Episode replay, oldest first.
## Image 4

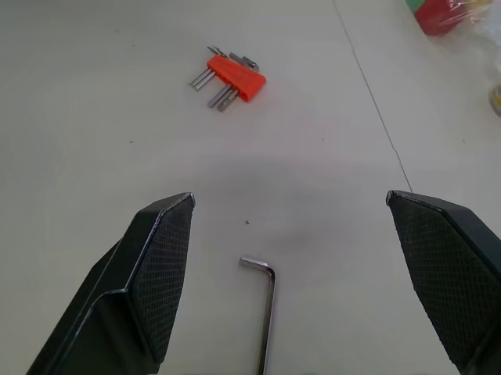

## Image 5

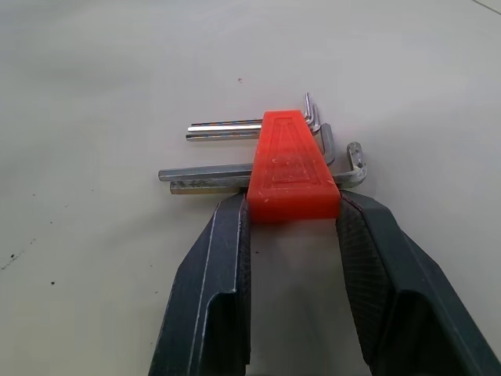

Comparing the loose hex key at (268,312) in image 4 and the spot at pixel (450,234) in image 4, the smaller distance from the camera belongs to the spot at pixel (450,234) in image 4.
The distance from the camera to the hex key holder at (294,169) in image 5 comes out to 0.098m.
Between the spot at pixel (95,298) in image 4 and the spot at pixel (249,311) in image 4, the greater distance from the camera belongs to the spot at pixel (249,311) in image 4.
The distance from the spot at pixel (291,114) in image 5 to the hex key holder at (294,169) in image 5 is 0.036m.
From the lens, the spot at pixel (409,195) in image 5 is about 0.112m away.
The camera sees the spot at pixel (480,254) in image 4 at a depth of 0.061m.
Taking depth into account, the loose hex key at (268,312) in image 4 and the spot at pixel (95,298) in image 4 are 0.166m apart.
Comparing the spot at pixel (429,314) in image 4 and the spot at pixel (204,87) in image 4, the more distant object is the spot at pixel (204,87) in image 4.
